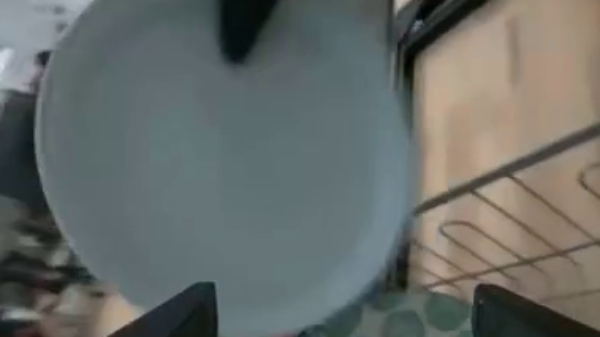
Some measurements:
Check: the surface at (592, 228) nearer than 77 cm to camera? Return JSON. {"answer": true}
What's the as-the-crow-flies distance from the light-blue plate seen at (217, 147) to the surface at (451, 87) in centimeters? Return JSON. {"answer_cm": 40.6}
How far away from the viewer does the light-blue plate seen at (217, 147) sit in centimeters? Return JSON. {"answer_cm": 27.9}
